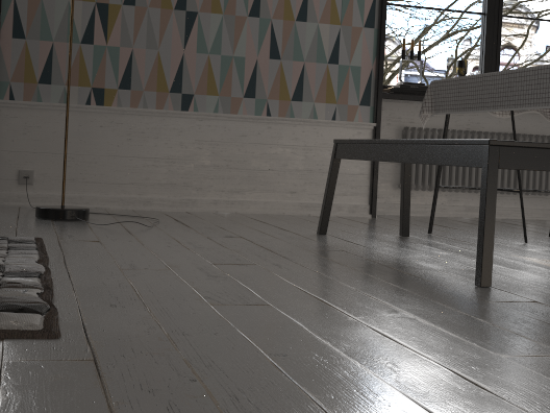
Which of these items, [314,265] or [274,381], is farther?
[314,265]

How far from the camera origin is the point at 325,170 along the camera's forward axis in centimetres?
574

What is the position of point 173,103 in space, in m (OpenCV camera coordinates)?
(-0.60, -0.61, 5.48)

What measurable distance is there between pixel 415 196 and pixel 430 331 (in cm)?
422

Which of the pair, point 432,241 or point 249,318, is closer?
point 249,318

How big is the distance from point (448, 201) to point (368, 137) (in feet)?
2.87

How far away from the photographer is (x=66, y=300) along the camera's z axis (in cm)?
224

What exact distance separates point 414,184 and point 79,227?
8.75 ft

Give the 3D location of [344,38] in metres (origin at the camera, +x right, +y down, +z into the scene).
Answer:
(0.43, -1.05, 5.72)

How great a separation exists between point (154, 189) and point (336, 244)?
1.82 m

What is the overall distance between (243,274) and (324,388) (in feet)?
4.41

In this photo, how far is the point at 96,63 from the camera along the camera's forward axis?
5345 millimetres

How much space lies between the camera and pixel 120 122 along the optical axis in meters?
5.40

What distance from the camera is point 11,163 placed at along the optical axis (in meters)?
5.26

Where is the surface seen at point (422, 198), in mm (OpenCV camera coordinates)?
(1003, -54, 6244)

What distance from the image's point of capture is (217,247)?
361 cm

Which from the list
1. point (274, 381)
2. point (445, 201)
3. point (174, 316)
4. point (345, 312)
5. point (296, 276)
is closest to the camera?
point (274, 381)

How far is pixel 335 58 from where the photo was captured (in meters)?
5.71

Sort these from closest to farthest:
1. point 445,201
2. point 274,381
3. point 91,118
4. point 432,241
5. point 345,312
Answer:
1. point 274,381
2. point 345,312
3. point 432,241
4. point 91,118
5. point 445,201

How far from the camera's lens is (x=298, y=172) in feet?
18.7

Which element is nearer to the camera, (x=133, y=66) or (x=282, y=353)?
(x=282, y=353)

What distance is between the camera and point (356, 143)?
4.05 meters

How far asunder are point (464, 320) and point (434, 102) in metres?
2.56
